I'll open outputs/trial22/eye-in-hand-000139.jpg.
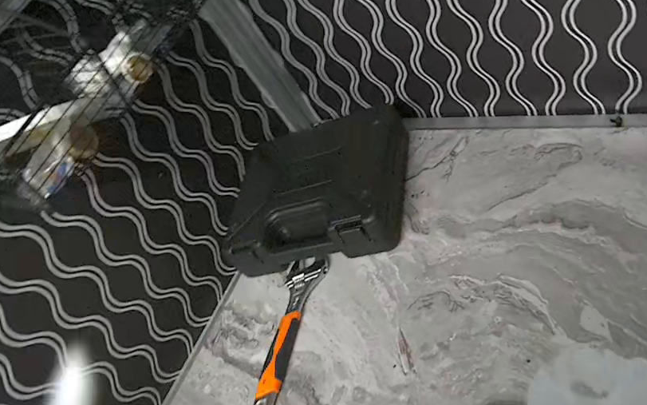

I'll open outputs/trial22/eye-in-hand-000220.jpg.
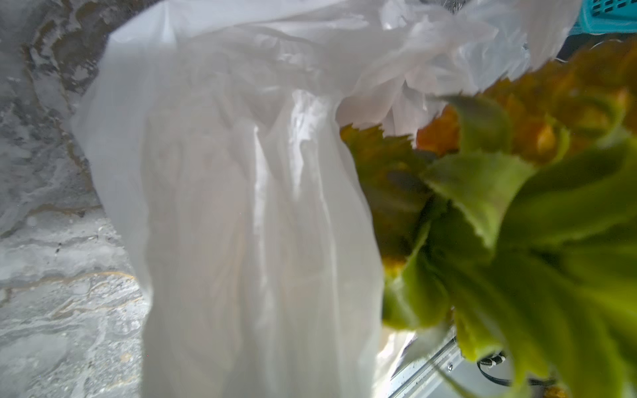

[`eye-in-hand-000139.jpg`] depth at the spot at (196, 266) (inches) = 31.1
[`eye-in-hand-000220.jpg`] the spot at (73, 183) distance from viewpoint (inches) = 5.3
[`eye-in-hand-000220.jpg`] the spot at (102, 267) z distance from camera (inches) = 5.7
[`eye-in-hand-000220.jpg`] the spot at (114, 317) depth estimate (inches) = 5.9
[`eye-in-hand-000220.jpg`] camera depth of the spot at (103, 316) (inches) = 5.8
